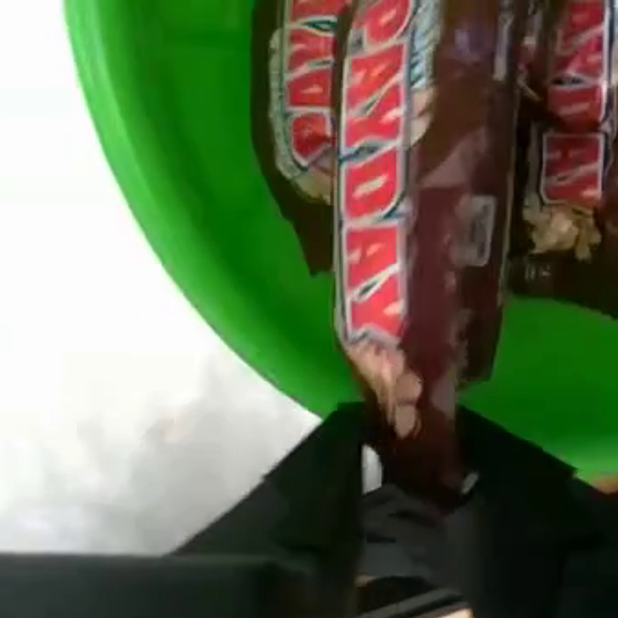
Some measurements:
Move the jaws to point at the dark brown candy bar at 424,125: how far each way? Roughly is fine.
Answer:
Right by 0 cm, then up by 5 cm
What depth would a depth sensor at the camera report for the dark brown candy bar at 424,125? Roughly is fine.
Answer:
7 cm
